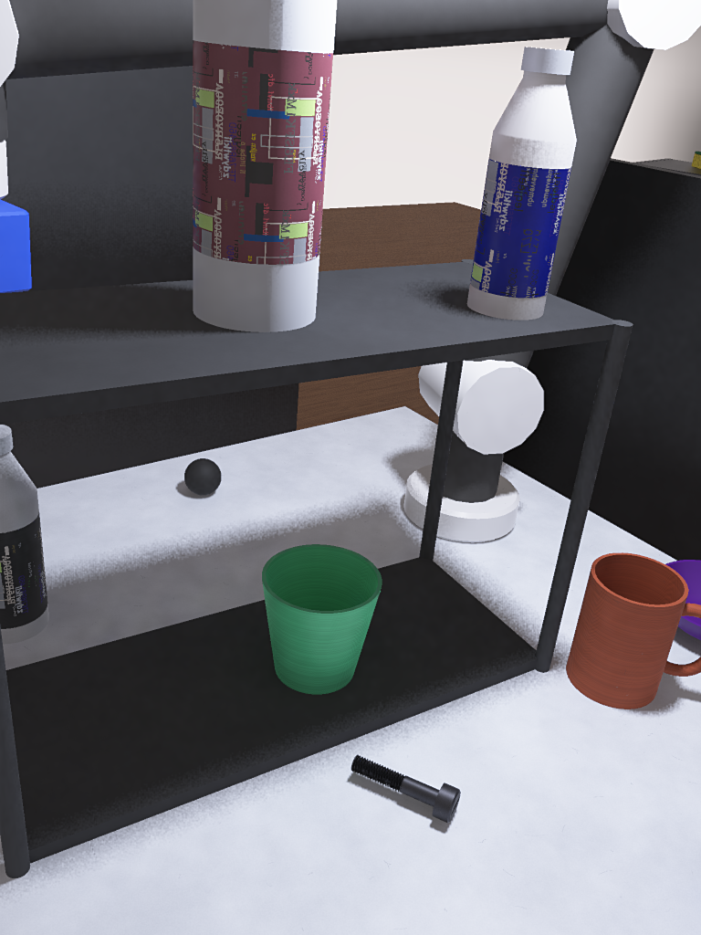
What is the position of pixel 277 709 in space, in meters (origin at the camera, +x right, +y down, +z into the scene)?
(-0.054, 0.179, 0.636)

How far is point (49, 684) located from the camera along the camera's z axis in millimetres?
640

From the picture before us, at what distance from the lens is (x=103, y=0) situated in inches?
23.31

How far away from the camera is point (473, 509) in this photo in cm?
88.3

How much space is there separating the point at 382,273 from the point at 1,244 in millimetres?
279

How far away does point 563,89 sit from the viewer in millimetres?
522

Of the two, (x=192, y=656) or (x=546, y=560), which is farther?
(x=546, y=560)

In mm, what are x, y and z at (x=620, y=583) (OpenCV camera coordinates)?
(224, 97, 715)

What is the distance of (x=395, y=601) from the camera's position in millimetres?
770

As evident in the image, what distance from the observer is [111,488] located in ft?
3.050

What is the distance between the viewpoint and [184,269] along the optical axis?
4.010 ft

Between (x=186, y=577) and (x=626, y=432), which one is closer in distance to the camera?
(x=186, y=577)

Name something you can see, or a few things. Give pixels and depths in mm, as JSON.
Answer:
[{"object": "bolt", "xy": [412, 787], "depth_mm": 575}, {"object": "ball", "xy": [203, 477], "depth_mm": 908}]

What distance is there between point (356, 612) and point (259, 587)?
0.197 meters

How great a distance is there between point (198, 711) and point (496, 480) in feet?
1.358

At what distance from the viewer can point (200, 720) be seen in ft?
2.032

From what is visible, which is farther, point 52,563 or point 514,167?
point 52,563

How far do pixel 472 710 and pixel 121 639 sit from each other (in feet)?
0.932
